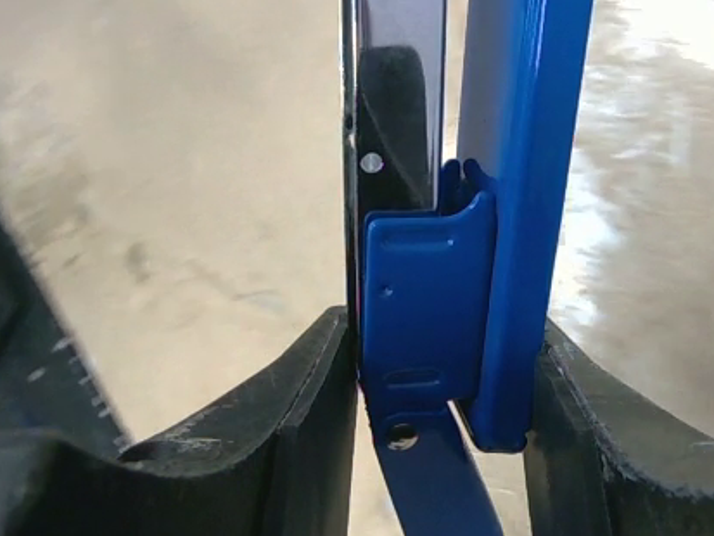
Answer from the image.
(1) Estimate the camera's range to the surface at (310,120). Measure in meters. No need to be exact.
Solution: about 0.29 m
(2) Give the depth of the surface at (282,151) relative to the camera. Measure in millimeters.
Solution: about 296 mm
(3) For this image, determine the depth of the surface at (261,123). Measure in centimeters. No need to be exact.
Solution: about 30 cm
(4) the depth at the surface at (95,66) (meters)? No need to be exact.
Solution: about 0.39 m
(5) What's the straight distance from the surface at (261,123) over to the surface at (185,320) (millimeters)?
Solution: about 102 mm
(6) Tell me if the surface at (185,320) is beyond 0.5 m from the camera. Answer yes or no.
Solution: no
